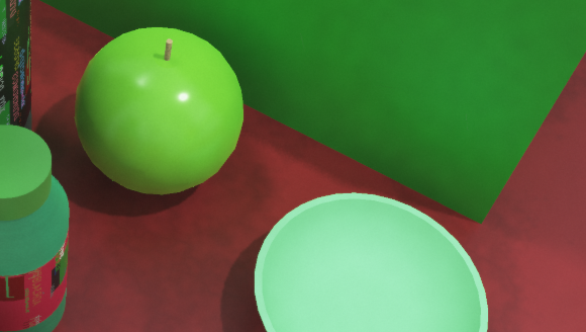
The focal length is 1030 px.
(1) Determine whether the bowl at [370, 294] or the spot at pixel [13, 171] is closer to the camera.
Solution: The spot at pixel [13, 171]
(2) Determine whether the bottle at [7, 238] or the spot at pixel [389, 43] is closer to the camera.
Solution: The bottle at [7, 238]
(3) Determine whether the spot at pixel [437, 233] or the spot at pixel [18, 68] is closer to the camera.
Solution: The spot at pixel [18, 68]
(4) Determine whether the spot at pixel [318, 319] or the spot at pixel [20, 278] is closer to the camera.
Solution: The spot at pixel [20, 278]
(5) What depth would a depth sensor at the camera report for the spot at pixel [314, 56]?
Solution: 45 cm
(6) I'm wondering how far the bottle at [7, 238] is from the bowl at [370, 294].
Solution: 16 cm
